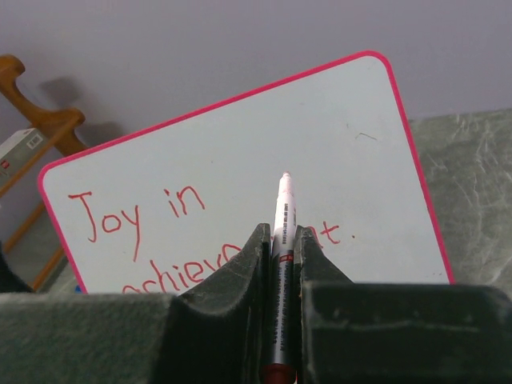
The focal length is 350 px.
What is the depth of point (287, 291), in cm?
10.6
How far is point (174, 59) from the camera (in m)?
0.694
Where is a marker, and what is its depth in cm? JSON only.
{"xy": [280, 354], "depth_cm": 8.8}
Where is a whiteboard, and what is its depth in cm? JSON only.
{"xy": [160, 199], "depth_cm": 39.2}
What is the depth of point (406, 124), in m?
0.370
